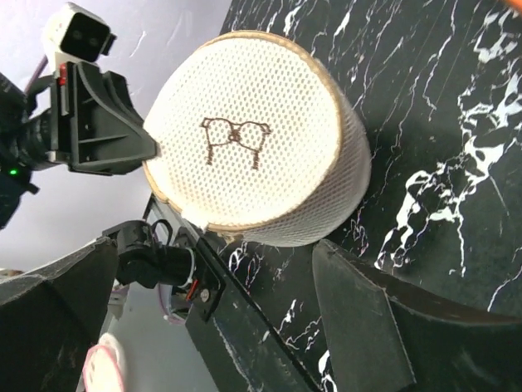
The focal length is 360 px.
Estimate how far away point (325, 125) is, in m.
0.26
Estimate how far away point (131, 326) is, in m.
0.79
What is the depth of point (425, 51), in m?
0.32
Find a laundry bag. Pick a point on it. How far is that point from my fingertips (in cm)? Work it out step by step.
Where the fingertips would meet: at (212, 245), depth: about 14.9 cm
Laundry bag: at (258, 169), depth: about 27.5 cm
Ahead = object depth - fingertip depth = 27.5 - 14.9 = 12.6 cm
Right of the fingertips: about 2.9 cm
Down from the fingertips: about -4.3 cm
Straight-line distance = sqrt(ahead^2 + right^2 + down^2) = sqrt(12.6^2 + 2.9^2 + (-4.3)^2) = 13.6 cm
